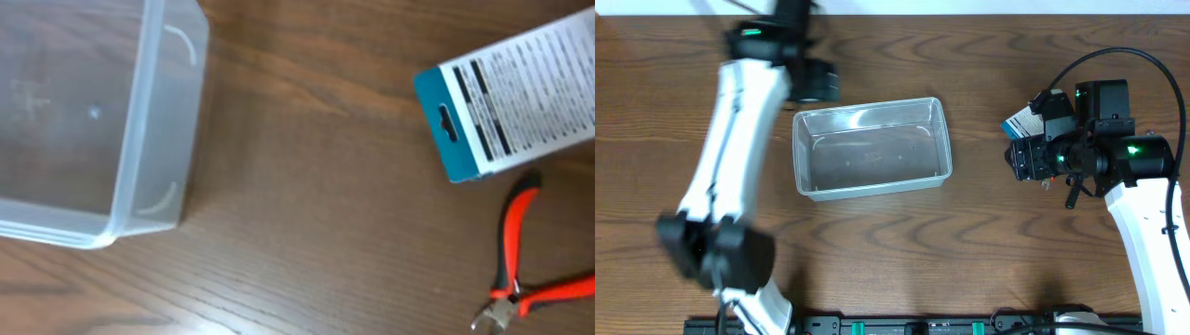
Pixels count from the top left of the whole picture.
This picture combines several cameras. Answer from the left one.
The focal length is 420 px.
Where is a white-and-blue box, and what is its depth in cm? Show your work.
Pixel: (562, 87)
Endpoints: (537, 28), (577, 144)
Size in pixels = √((577 - 537)² + (144 - 28)²) = 123 px
True size ≈ 7.5 cm
Depth = focal length · true size / size in pixels = 420 · 7.5 / 123 = 25.6 cm
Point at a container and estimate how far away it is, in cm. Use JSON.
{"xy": [28, 114], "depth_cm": 33.7}
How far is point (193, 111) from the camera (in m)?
0.30
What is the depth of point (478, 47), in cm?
28.0
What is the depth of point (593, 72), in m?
0.25
